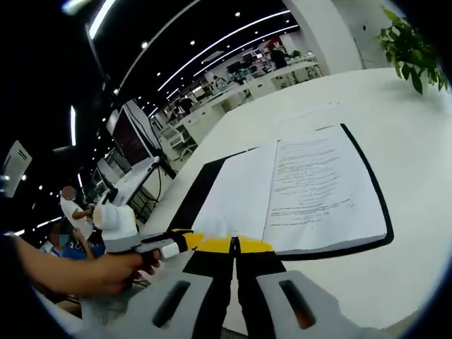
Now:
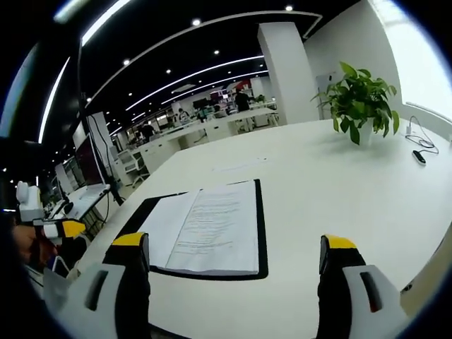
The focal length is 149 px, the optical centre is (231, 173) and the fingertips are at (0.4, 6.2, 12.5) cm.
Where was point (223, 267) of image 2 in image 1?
[350, 236]
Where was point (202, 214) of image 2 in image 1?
[295, 168]
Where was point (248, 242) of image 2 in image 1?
[371, 196]
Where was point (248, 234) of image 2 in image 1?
[366, 187]
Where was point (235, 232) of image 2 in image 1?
[349, 186]
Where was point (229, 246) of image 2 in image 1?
[348, 205]
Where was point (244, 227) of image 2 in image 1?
[356, 177]
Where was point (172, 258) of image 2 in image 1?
[270, 236]
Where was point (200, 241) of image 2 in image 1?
[305, 205]
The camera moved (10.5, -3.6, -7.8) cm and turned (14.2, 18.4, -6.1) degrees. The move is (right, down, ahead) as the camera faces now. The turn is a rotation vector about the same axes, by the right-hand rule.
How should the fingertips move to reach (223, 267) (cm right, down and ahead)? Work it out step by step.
Same point in image 1: (350, 236)
Lens distortion: too large to triangulate
Depth by eye ≈ 21.7 cm
Right of the camera ≈ -1.4 cm
Down from the camera ≈ 16.0 cm
Offset = (right, down, depth) - fingertips = (-1.4, 16.0, 21.7) - (0.4, 6.2, 12.5) = (-1.8, 9.8, 9.2) cm
If I closed now, would that point be between the fingertips? no
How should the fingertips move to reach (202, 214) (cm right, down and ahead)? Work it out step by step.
Same point in image 1: (295, 168)
Lens distortion: too large to triangulate
Depth by eye ≈ 37.5 cm
Right of the camera ≈ -7.6 cm
Down from the camera ≈ 10.7 cm
Offset = (right, down, depth) - fingertips = (-7.6, 10.7, 37.5) - (0.4, 6.2, 12.5) = (-8.0, 4.5, 25.0) cm
If I closed now, would that point be between the fingertips? no
